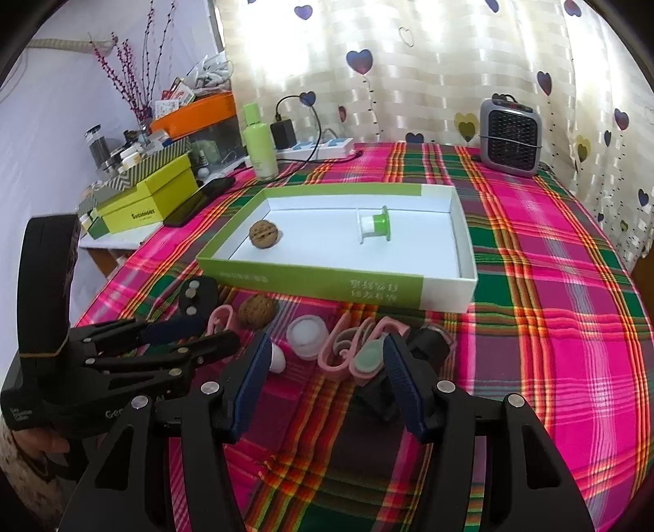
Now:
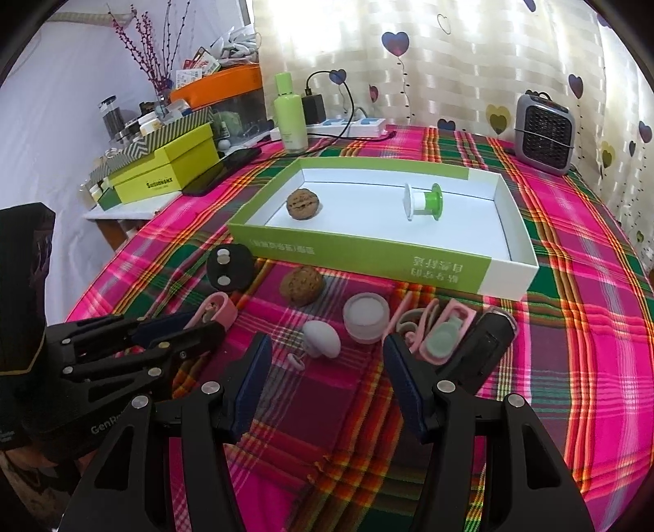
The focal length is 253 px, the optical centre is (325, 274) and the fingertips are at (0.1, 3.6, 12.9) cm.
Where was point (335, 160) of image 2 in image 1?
[296, 188]
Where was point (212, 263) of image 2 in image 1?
[182, 295]
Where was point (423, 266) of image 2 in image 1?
[361, 288]
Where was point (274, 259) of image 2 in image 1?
[238, 286]
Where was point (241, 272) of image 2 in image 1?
[208, 301]
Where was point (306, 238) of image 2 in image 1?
[261, 269]
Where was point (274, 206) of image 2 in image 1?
[239, 237]
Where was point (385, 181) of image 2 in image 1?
[343, 204]
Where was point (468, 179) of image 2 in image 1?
[421, 195]
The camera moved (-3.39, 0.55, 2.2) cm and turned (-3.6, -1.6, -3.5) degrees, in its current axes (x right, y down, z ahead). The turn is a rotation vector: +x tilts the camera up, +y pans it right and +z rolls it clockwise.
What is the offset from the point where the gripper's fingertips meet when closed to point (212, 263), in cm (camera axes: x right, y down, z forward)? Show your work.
Match in image 1: (182, 295)
Lens distortion: too large to triangulate
Depth ≈ 19.1 cm
Right of the camera ≈ -9.2 cm
Down from the camera ≈ -0.9 cm
From the fingertips = (right, down, depth) - fingertips = (-9.2, -0.9, 19.1) - (0.1, 3.6, 12.9) = (-9.3, -4.5, 6.2) cm
Between the fingers? no
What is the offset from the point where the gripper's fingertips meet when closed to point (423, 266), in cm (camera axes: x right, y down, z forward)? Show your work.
Match in image 1: (361, 288)
Lens distortion: too large to triangulate
Depth ≈ 15.8 cm
Right of the camera ≈ 6.5 cm
Down from the camera ≈ -0.5 cm
From the fingertips = (right, down, depth) - fingertips = (6.5, -0.5, 15.8) - (0.1, 3.6, 12.9) = (6.4, -4.1, 2.9) cm
Between the fingers? no
